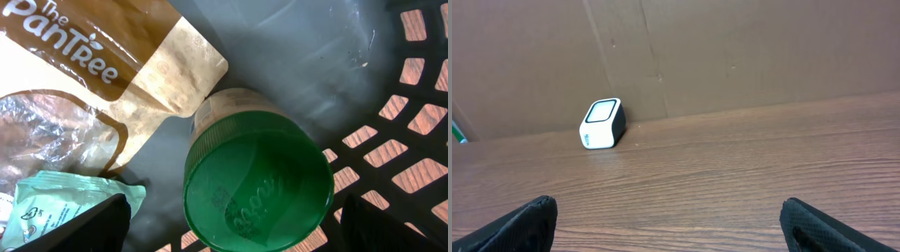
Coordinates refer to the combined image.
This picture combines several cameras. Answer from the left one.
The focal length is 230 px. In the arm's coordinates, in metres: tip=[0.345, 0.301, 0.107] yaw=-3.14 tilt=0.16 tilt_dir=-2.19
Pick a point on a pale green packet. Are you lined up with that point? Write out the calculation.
Pale green packet: at (59, 204)
Going straight down, the gripper lands at: (213, 134)
Error right in the image ≈ -0.103 m
Error up in the image ≈ -0.035 m
Image right, in the arm's axes = (cos(yaw), sin(yaw)) = (cos(-3.14), sin(-3.14)) = (-1.000, -0.002)
Image up, in the arm's axes = (-sin(yaw), cos(yaw)) = (0.002, -1.000)
Move = error right × image right + error up × image up = -0.103 × (-1.000, -0.002) + (-0.035) × (0.002, -1.000) = (0.103, 0.035) m
Goal = tip + move = (0.345, 0.301) + (0.103, 0.035) = (0.448, 0.336) m
Length of the move = √(0.103² + 0.035²) = 0.109 m
Lined up (within 0.02 m)? 0.109 ≥ 0.02, so no
